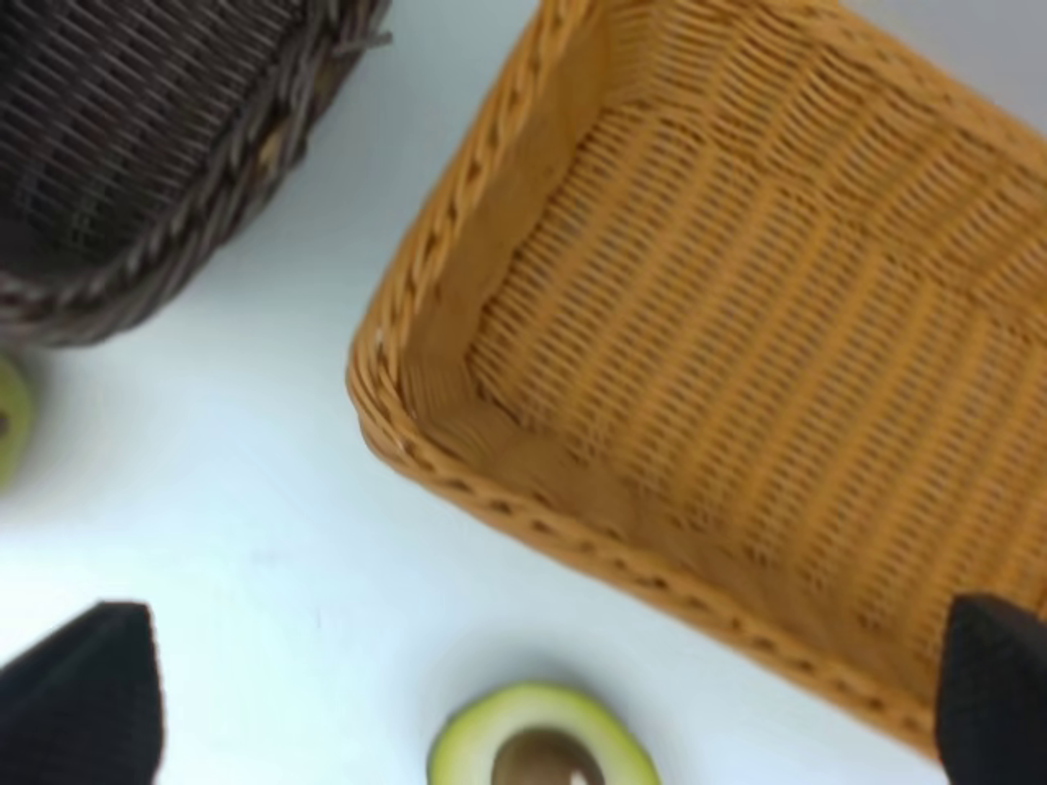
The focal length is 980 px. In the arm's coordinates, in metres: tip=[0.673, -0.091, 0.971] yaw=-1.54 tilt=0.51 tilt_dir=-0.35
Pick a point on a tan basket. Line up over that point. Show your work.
Tan basket: pixel (489, 475)
Where the gripper would land: (399, 538)
Gap right in the picture: about 0.020 m
Gap up in the picture: about 0.021 m
Picture right, in the arm's axes = (cos(yaw), sin(yaw)) = (cos(-1.54), sin(-1.54)) = (0.031, -1.000)
Picture up, in the arm's axes = (-sin(yaw), cos(yaw)) = (1.000, 0.031)
Move = gap right * picture right + gap up * picture up = 0.020 * (0.031, -1.000) + 0.021 * (1.000, 0.031) = (0.022, -0.019) m
New position = tip + move = (0.673, -0.091) + (0.022, -0.019) = (0.695, -0.110) m
Distance to move = sqrt(0.022^2 + (-0.019)^2) = 0.029 m
Already lined up (within 0.02 m)? 0.029 >= 0.02, so no
